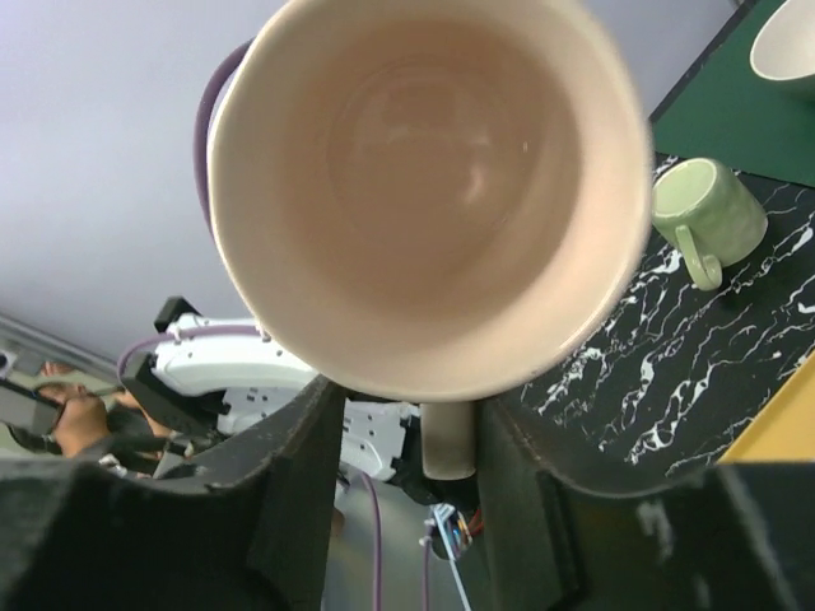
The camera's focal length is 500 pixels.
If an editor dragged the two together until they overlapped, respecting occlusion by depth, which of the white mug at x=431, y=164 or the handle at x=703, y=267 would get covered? the handle
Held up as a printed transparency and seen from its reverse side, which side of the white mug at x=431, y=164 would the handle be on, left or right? left
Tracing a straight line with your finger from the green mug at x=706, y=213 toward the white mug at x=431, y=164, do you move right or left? left
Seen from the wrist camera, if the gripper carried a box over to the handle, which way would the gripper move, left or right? right
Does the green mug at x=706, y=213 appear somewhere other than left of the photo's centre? yes
